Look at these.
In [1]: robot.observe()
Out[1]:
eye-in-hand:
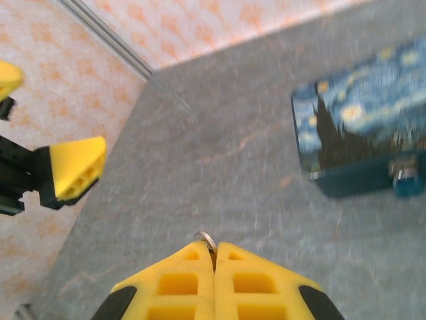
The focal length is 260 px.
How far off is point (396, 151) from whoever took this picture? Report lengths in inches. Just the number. 8.9
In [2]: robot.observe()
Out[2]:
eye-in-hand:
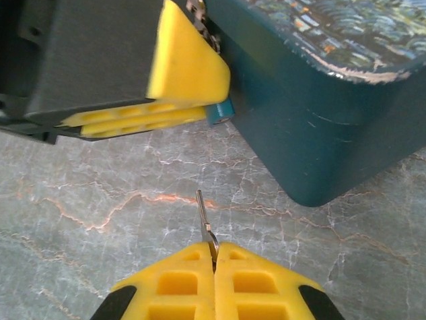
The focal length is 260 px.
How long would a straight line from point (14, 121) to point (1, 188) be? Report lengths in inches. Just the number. 11.8
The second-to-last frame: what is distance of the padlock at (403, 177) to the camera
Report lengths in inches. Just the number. 9.6
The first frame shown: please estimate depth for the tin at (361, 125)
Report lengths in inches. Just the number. 10.1
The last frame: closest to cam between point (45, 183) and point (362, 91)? point (362, 91)
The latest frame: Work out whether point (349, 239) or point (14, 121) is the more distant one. point (349, 239)
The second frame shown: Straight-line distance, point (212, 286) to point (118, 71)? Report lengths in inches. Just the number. 2.7
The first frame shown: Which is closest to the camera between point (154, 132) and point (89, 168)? point (89, 168)
